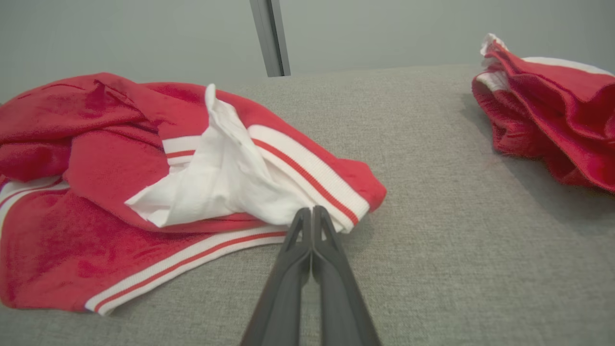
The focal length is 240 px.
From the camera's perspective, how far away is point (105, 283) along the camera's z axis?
12.8cm

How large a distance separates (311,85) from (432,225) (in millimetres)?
232

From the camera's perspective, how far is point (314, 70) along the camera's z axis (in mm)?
630

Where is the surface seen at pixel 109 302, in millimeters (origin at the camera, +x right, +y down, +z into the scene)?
(-103, 59, 121)

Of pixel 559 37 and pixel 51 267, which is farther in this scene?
pixel 559 37

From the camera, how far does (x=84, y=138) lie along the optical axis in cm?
15.0

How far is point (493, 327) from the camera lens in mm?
101

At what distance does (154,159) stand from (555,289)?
0.784 feet

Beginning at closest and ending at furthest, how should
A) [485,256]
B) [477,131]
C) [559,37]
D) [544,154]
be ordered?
[485,256] → [544,154] → [477,131] → [559,37]

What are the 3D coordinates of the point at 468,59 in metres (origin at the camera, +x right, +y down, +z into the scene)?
(0.404, -0.327, 0.570)

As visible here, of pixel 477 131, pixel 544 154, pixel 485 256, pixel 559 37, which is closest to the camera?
pixel 485 256

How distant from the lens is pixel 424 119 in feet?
0.682

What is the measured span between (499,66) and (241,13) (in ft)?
1.924

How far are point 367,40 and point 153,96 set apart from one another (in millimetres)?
566

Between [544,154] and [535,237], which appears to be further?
[544,154]

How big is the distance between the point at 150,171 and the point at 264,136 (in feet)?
0.289

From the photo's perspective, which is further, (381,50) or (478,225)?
(381,50)

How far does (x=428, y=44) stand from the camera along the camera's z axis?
0.559m

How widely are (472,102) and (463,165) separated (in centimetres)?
10.1

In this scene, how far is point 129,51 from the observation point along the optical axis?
2.089 feet

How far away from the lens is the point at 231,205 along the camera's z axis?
0.418ft

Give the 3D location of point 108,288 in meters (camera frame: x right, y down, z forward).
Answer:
(-0.107, 0.053, 0.126)

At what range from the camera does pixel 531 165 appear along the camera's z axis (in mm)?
158
